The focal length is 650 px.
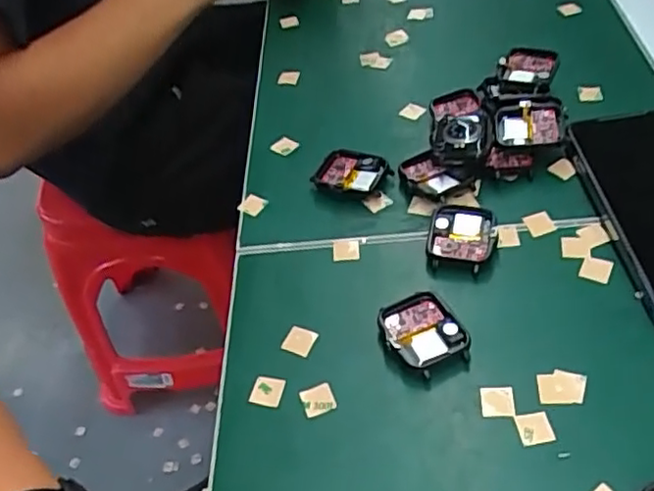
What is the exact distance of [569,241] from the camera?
37.3 cm

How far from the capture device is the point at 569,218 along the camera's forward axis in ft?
1.262

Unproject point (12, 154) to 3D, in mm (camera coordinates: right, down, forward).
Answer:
(-272, -79, 576)

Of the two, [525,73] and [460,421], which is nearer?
[460,421]

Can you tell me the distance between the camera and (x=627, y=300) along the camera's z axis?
34.1 centimetres

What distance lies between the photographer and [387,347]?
0.330m

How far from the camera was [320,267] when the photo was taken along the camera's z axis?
39.0 centimetres

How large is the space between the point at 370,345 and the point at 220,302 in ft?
2.121

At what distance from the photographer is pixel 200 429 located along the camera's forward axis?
113.7 cm

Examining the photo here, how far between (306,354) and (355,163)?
144 mm

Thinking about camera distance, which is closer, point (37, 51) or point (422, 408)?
point (422, 408)

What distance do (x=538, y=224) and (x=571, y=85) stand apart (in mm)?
131

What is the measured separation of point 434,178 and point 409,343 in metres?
0.124

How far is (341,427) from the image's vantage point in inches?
12.34

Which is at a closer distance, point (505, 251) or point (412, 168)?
point (505, 251)

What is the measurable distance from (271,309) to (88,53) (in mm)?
280

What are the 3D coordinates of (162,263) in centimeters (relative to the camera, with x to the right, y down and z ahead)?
(-22.9, 2.5, 91.8)

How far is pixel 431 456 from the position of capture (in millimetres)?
296

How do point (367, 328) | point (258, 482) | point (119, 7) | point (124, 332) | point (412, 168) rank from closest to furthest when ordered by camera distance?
point (258, 482) → point (367, 328) → point (412, 168) → point (119, 7) → point (124, 332)

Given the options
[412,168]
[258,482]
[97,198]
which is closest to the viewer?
[258,482]

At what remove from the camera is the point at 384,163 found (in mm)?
422

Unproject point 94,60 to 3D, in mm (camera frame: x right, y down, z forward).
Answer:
(-181, -145, 521)

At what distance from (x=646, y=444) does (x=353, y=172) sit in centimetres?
23.6
